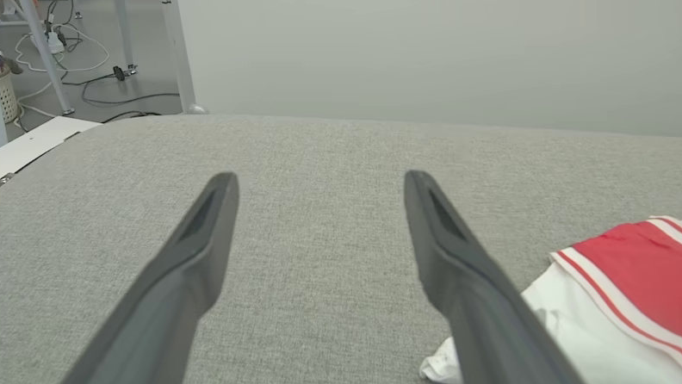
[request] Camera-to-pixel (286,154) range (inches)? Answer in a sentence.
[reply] Seen from the camera, pixel (286,154) lies at a depth of 14.5 inches.
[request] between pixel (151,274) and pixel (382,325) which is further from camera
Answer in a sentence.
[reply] Given pixel (151,274) and pixel (382,325), the farther one from the lens is pixel (382,325).
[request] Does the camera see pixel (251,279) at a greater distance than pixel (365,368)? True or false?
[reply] true
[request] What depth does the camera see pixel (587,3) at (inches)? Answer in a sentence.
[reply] From the viewpoint of this photo, pixel (587,3) is 21.1 inches away.
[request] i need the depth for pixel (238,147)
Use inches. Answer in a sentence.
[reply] The distance between the camera and pixel (238,147) comes out to 15.0 inches.
